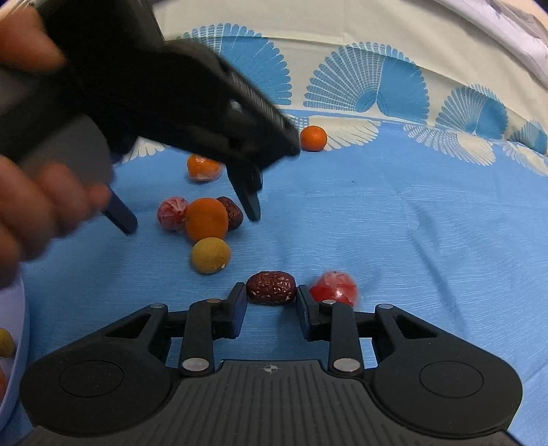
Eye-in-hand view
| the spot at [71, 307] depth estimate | 150 mm |
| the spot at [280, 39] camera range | 357 mm |
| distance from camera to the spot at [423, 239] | 199 mm |
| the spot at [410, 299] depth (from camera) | 156 mm |
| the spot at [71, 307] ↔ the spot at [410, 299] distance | 255 mm |
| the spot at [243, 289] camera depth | 135 mm |
